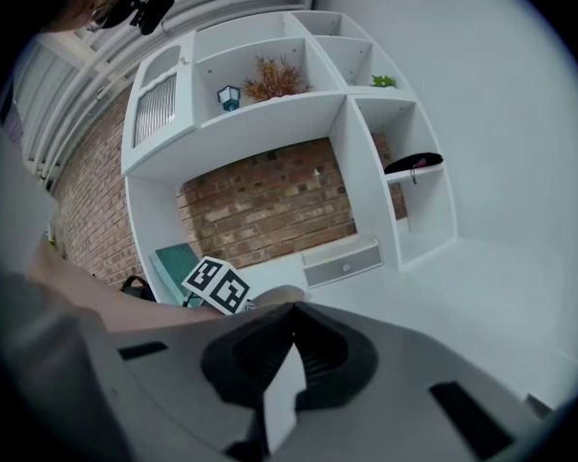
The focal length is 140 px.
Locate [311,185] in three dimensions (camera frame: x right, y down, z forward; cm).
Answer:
(9.9, -19.8, 60.7)

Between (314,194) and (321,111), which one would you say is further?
(314,194)

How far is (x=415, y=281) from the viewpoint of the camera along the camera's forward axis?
0.854 feet

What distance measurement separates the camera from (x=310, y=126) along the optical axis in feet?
1.387

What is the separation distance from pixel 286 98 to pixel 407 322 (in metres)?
0.538

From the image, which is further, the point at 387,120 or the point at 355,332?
the point at 387,120

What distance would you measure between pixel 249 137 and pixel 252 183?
8.57 inches

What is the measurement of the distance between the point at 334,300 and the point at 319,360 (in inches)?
10.94

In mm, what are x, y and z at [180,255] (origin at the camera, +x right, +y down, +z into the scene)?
(-372, 84, 429)

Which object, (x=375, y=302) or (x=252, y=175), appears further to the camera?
(x=252, y=175)

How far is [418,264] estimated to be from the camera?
1.004 feet

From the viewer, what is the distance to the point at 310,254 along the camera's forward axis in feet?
1.612

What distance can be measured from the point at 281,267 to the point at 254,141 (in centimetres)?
46.8

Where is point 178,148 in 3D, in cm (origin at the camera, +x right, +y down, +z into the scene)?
(-31.8, -23.2, 32.2)

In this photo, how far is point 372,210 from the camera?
15.25 inches

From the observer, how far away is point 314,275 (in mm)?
402

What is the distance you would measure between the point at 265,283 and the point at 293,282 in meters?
0.126

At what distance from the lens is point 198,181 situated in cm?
59.2

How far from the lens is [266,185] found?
0.603 meters

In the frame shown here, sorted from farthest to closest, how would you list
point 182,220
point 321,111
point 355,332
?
point 182,220
point 321,111
point 355,332

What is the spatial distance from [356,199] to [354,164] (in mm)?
120

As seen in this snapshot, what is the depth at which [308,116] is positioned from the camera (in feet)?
1.206

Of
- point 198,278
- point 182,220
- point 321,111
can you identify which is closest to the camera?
point 198,278
